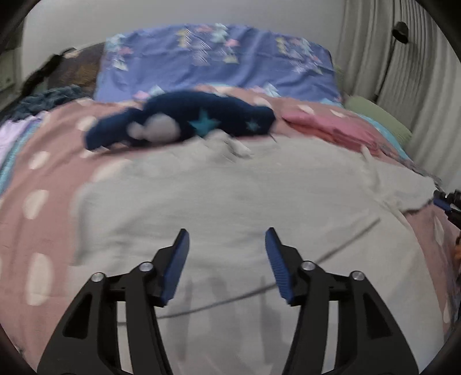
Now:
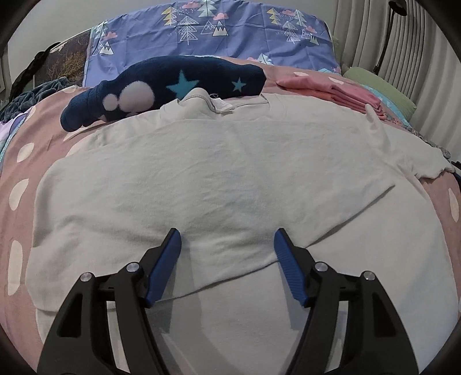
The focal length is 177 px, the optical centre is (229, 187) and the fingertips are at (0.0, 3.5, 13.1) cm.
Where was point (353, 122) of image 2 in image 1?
[348, 163]
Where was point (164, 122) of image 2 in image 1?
[193, 162]
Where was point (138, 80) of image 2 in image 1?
[165, 115]
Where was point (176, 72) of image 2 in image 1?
[197, 108]
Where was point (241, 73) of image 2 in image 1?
[254, 114]
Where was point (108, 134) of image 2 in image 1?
[140, 166]
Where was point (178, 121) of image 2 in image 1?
[206, 162]
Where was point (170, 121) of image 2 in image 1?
[199, 162]
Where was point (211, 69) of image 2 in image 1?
[229, 110]
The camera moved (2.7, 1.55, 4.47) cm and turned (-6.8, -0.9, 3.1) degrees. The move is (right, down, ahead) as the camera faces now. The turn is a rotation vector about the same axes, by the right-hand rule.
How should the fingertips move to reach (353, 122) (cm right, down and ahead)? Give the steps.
Same point in image 1: (348, 163)
Lens distortion: too large to triangulate
Depth ≈ 21.8 cm
Right of the camera ≈ 19.9 cm
Down from the camera ≈ -10.4 cm
From the fingertips = (right, down, depth) − fingertips = (19.9, -10.4, 21.8) − (0.0, 3.5, 13.1) = (19.9, -13.9, 8.7) cm
Between the fingers? no
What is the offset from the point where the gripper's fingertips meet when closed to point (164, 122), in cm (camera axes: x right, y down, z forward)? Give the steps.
Same point in image 1: (193, 162)
Lens distortion: too large to triangulate
Depth ≈ 17.7 cm
Right of the camera ≈ -7.2 cm
Down from the camera ≈ -7.2 cm
From the fingertips = (right, down, depth) − fingertips = (-7.2, -7.2, 17.7) − (0.0, 3.5, 13.1) = (-7.2, -10.7, 4.6) cm
Between the fingers? no
